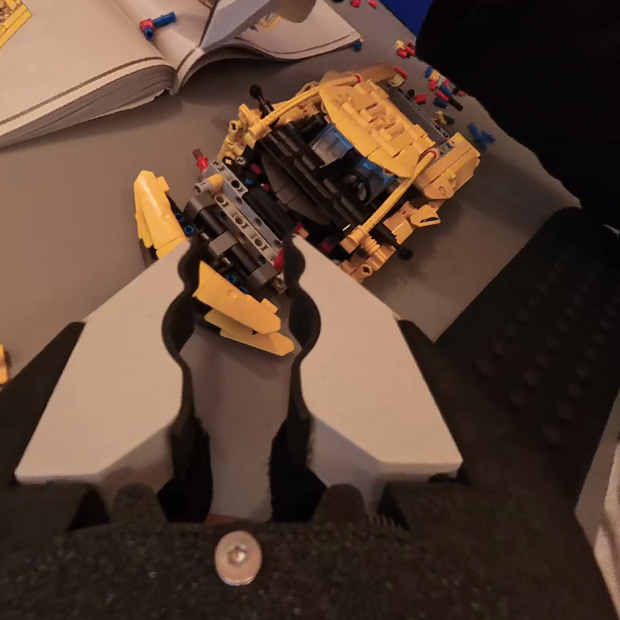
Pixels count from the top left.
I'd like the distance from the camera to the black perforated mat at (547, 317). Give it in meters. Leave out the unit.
0.308
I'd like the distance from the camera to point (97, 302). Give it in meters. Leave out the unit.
0.175
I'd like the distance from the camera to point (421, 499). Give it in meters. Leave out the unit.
0.066
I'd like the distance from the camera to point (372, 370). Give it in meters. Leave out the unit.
0.085
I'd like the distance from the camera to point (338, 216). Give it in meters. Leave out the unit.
0.214
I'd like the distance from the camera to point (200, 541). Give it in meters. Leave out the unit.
0.052
